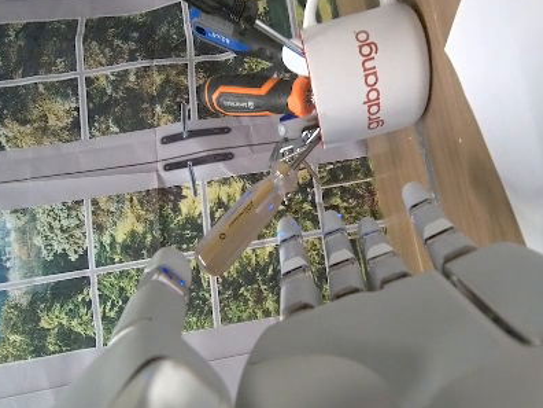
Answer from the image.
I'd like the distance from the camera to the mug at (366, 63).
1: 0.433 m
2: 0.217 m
2

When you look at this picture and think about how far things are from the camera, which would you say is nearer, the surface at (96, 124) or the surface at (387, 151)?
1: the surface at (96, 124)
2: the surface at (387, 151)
2

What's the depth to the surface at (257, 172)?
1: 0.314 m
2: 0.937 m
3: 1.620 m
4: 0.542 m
4

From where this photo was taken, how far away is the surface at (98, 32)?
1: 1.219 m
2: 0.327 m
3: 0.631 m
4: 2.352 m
3

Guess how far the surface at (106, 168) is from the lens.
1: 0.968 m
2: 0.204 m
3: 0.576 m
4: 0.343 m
3

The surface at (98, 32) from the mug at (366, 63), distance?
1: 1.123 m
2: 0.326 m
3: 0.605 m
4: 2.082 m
3

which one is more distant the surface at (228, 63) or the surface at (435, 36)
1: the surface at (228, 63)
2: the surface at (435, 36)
1

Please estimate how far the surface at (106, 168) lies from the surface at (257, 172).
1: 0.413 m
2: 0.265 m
2

